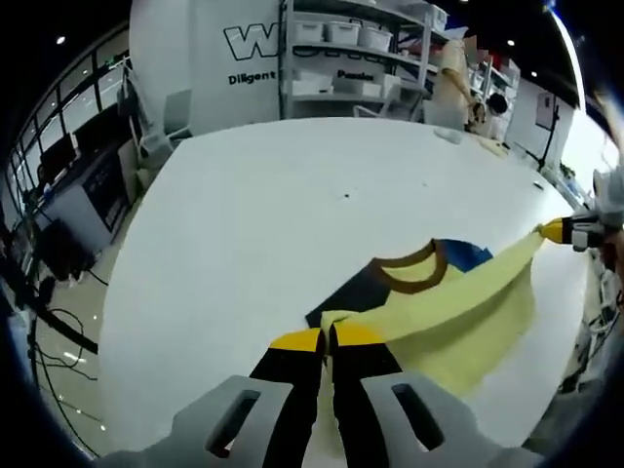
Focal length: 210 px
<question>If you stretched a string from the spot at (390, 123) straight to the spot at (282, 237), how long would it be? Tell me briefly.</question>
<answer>Somewhere around 85.2 centimetres.</answer>
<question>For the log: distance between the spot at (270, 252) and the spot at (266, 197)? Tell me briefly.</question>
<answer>About 13.5 centimetres, straight-line.</answer>
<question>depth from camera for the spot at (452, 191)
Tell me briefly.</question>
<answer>The camera is 43.6 centimetres from the spot at (452, 191).</answer>
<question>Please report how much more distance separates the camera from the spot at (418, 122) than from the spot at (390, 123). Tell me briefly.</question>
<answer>Just about 74.4 centimetres.</answer>
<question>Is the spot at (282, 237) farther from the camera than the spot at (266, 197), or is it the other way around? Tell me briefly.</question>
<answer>I'd go with the spot at (266, 197).</answer>
